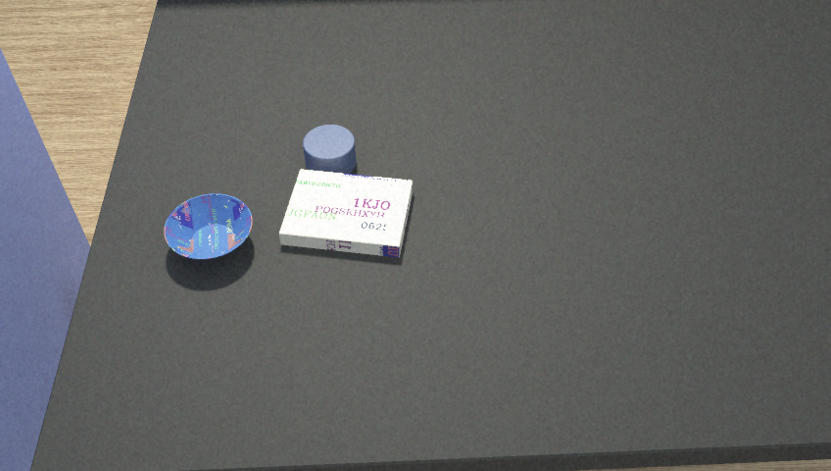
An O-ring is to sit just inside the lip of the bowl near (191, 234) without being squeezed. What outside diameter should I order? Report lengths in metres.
0.084
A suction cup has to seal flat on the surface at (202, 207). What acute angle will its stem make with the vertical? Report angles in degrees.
49
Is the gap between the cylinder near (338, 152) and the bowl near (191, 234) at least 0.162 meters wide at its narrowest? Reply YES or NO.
NO
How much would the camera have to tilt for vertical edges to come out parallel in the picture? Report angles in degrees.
49
